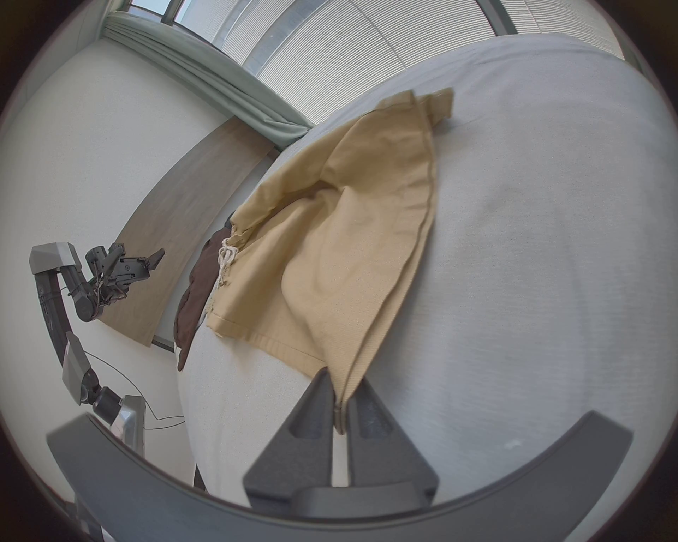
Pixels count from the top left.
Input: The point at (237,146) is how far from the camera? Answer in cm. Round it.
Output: It's 98 centimeters away.
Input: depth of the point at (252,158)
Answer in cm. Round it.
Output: Depth: 106 centimeters.
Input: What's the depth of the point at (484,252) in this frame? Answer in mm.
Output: Depth: 70 millimeters.
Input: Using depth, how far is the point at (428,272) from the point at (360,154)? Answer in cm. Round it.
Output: Approximately 12 centimeters.
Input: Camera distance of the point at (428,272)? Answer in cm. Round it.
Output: The camera is 9 centimeters from the point at (428,272).
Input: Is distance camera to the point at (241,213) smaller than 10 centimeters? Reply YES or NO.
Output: NO
